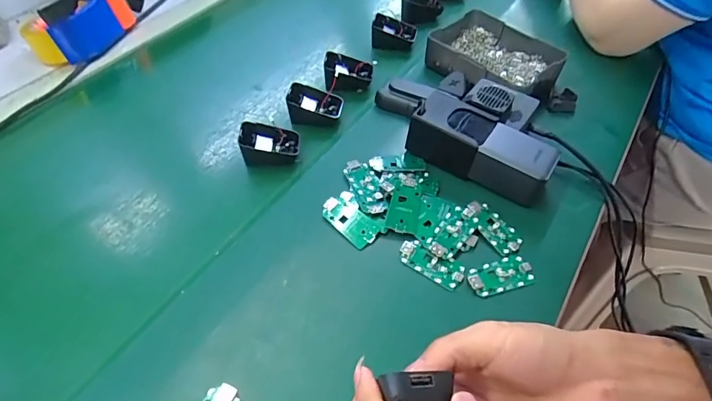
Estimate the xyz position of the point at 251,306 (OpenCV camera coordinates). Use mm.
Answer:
(-94, 96, 398)

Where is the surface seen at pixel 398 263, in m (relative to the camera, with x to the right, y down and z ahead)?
(0.042, 0.062, 0.429)

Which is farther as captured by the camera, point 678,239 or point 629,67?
point 678,239

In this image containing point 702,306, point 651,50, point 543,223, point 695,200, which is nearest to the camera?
point 543,223

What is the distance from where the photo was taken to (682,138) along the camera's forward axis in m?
0.677

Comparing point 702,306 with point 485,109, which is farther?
point 702,306

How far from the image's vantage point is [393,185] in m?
0.471

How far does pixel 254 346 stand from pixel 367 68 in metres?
0.399

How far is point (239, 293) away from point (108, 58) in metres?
0.517

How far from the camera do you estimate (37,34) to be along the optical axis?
644 millimetres

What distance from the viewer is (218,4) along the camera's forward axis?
84.9 centimetres

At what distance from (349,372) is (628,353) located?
211 mm

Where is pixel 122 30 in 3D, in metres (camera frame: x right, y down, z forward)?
(-0.377, -0.274, 0.709)

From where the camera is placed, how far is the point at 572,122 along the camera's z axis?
57.0cm

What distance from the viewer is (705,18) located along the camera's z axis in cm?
57.5

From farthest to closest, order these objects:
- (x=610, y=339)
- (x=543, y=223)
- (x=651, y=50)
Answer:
(x=651, y=50) > (x=543, y=223) > (x=610, y=339)

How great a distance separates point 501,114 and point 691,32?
0.345 m

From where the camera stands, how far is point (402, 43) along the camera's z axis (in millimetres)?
674

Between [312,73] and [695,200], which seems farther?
[695,200]

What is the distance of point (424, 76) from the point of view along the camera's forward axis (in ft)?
2.076

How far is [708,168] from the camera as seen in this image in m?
0.685

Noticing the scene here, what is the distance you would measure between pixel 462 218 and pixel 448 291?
80 millimetres

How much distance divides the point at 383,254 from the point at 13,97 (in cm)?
57.6
